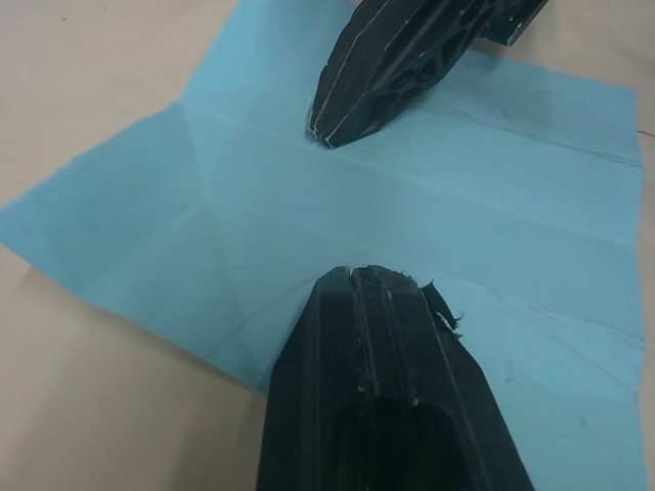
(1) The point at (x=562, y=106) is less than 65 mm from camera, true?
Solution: No
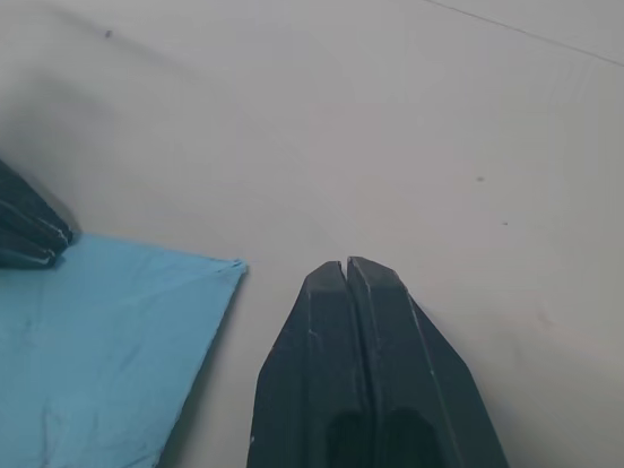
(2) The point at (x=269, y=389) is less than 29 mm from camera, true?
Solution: No
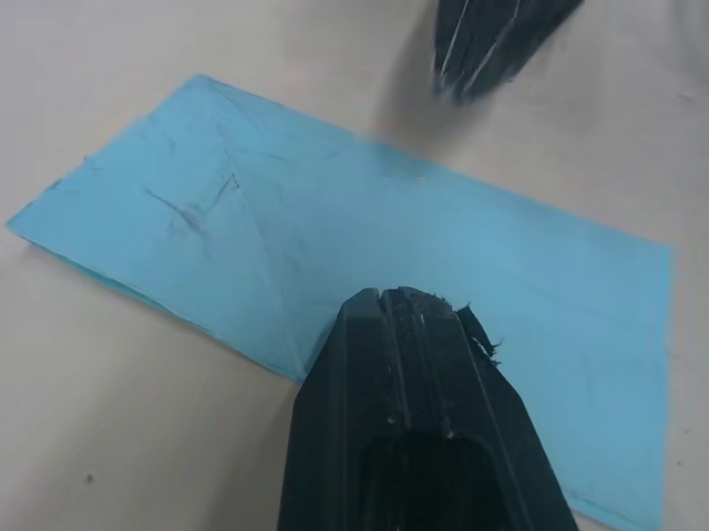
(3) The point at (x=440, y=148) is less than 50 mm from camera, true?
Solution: No
